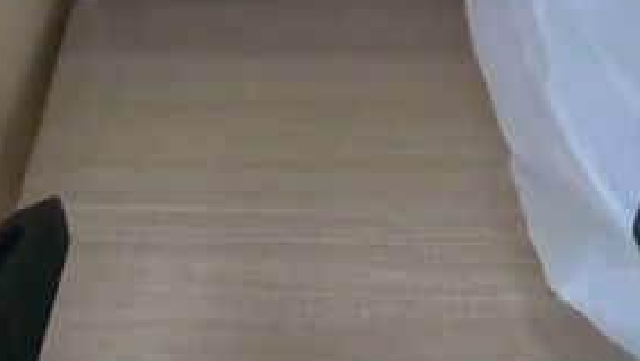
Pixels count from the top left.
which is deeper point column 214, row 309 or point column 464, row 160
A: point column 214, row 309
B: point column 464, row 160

B: point column 464, row 160

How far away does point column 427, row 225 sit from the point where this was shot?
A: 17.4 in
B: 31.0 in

A: 17.4 in

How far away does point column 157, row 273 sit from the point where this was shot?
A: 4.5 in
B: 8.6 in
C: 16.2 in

C: 16.2 in

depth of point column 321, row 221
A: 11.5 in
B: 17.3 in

B: 17.3 in

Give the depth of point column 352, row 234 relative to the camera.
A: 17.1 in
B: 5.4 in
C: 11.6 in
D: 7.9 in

A: 17.1 in

